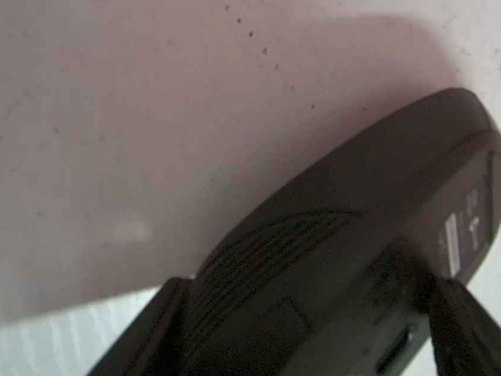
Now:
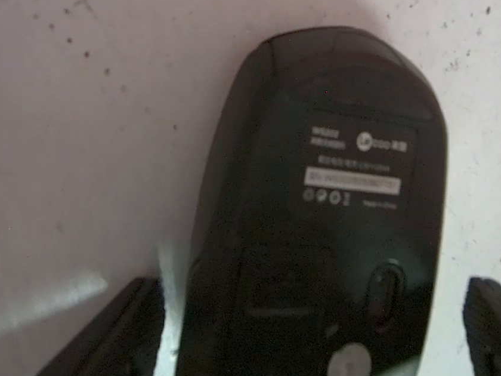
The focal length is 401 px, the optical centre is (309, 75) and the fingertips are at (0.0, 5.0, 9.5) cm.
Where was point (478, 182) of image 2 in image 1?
out of view
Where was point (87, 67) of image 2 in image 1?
[250, 44]
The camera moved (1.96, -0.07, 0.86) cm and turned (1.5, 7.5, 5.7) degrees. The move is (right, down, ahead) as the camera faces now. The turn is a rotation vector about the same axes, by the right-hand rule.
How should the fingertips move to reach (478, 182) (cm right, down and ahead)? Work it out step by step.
Match in image 1: out of view, so can't triangulate
Estimated depth ~ 14.1 cm
Right of the camera ~ 5.9 cm
Down from the camera ~ 3.5 cm
From the fingertips = (right, down, depth) - fingertips = (5.9, 3.5, 14.1) - (0.0, 5.0, 9.5) = (5.9, -1.5, 4.6) cm
If I closed now, would that point be between the fingertips? no
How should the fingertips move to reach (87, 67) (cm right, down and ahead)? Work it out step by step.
Match in image 1: (250, 44)
Lens distortion: small
Without the rotation = (250, 44) rotated by (-1.5, -7.5, -5.7) degrees = (193, 63)
Parallax in x = 193 - 87 = 106 px
Pixels from centre = 193 - 309 = -116 px
Depth = (focal length * move right - pixels from centre * move ahead) / parallax = (401 * 1.96 - (-116) * 0.86) / 106 = (785.96 - (-99.76)) / 106 = 885.72 / 106 = 8.4 cm
Right of the camera = (x - centre x) * depth / focal length = (87 - 309) * 8.4 / 401 = -4.7 cm
Down from the camera = (y - centre y) * depth / focal length = (67 - 75) * 8.4 / 401 = -0.2 cm
From the fingertips = (right, down, depth) - fingertips = (-4.7, -0.2, 8.4) - (0.0, 5.0, 9.5) = (-4.7, -5.2, -1.1) cm
If I closed now, would that point be between the fingertips? no
